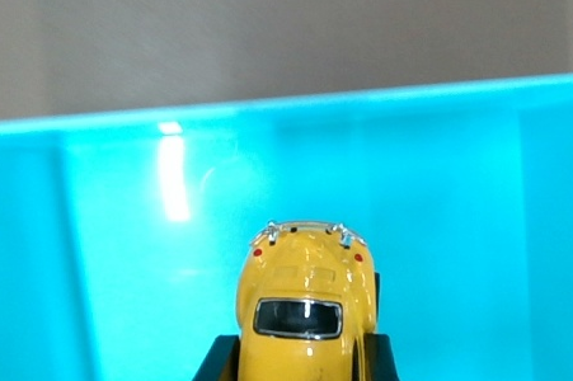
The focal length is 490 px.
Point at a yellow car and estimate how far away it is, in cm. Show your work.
Location: (306, 291)
Opposite edges: (240, 348), (364, 348)
Size in pixels = 364 - 240 = 124 px
Real size ≈ 3.6 cm
Depth = focal length * real size / size in pixels = 490 * 3.6 / 124 = 14.2 cm
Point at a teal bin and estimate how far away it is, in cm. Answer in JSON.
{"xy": [89, 236], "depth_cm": 29.4}
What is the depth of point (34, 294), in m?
0.251
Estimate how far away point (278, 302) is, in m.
0.142
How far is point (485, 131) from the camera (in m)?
0.329
